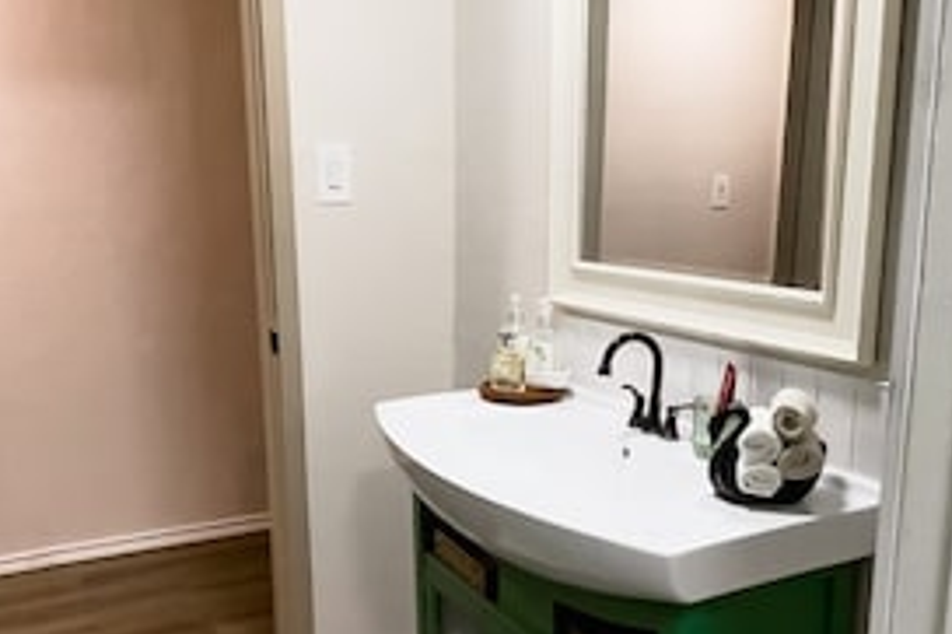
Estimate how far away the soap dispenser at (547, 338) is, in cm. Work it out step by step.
Edges: (548, 298), (548, 387)
True size ≈ 19.2 cm
Size in pixels = 387 - 298 = 89 px
Focal length ≈ 880 px
Distance = focal length · true size / size in pixels = 880 · 19.2 / 89 = 189.8 cm
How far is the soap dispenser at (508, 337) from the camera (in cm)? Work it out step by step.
Edges: (520, 294), (503, 389)
True size ≈ 20.7 cm
Size in pixels = √((520 - 503)² + (389 - 294)²) = 97 px
Distance = focal length · true size / size in pixels = 880 · 20.7 / 97 = 187.8 cm
